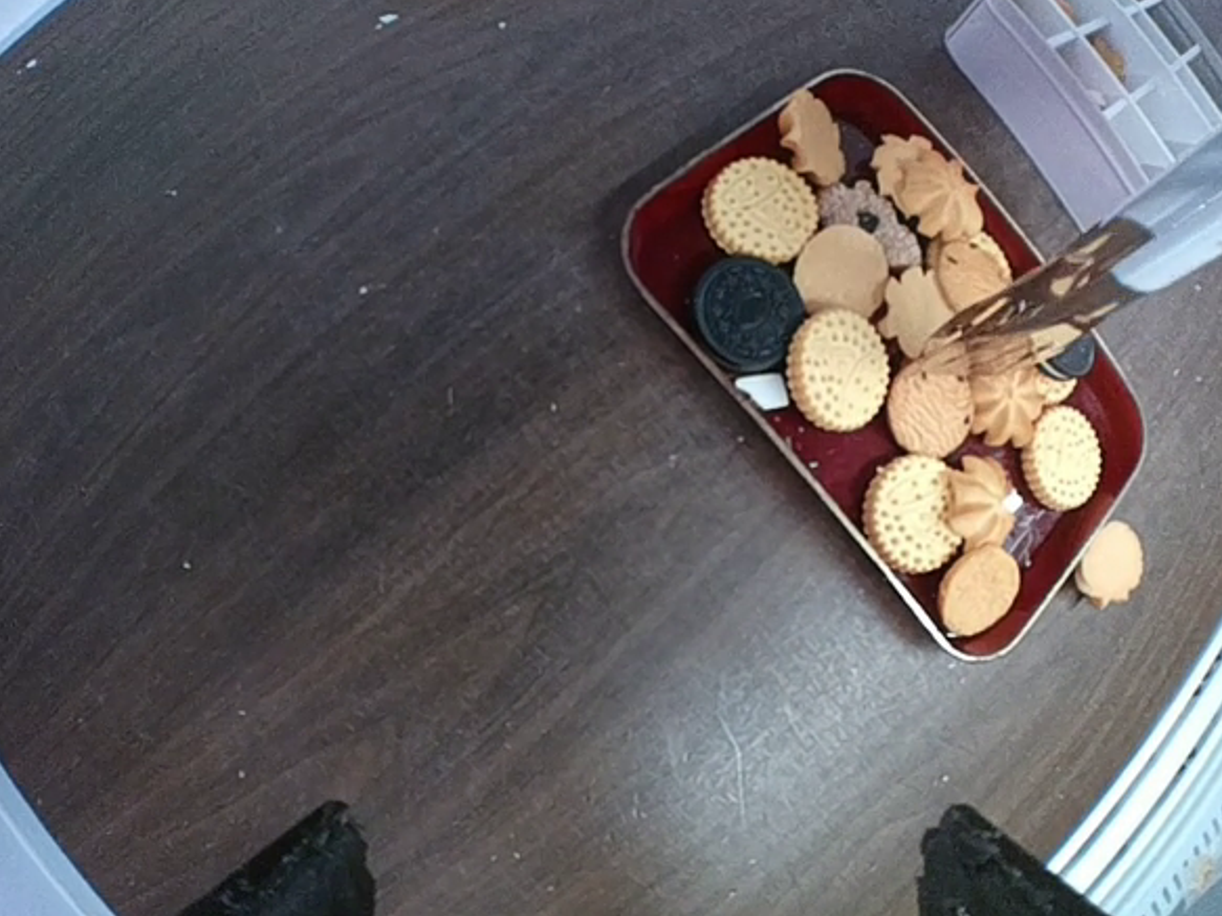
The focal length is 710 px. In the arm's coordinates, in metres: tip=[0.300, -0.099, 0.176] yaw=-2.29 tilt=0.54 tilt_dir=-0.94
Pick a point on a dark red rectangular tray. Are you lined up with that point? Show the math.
Dark red rectangular tray: at (669, 248)
Where the gripper would land: (586, 676)
Offset right in the image ≈ 0.031 m
Offset up in the image ≈ 0.168 m
Image right, in the arm's axes = (cos(yaw), sin(yaw)) = (cos(-2.29), sin(-2.29)) = (-0.659, -0.752)
Image up, in the arm's axes = (-sin(yaw), cos(yaw)) = (0.752, -0.659)
Move = offset right × image right + offset up × image up = 0.031 × (-0.659, -0.752) + 0.168 × (0.752, -0.659) = (0.106, -0.134) m
Goal = tip + move = (0.300, -0.099) + (0.106, -0.134) = (0.406, -0.233) m
Distance to move = √(0.106² + (-0.134)²) = 0.171 m
Lined up (within 0.02 m)? 0.171 ≥ 0.02, so no
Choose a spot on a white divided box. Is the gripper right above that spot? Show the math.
White divided box: at (1103, 126)
Where the gripper would land: (586, 676)
Offset right in the image ≈ 0.240 m
Offset up in the image ≈ 0.246 m
Image right, in the arm's axes = (cos(yaw), sin(yaw)) = (cos(-2.29), sin(-2.29)) = (-0.659, -0.752)
Image up, in the arm's axes = (-sin(yaw), cos(yaw)) = (0.752, -0.659)
Move = offset right × image right + offset up × image up = 0.240 × (-0.659, -0.752) + 0.246 × (0.752, -0.659) = (0.027, -0.343) m
Goal = tip + move = (0.300, -0.099) + (0.027, -0.343) = (0.327, -0.442) m
Distance to move = √(0.027² + (-0.343)²) = 0.344 m
Lined up (within 0.02 m)? 0.344 ≥ 0.02, so no
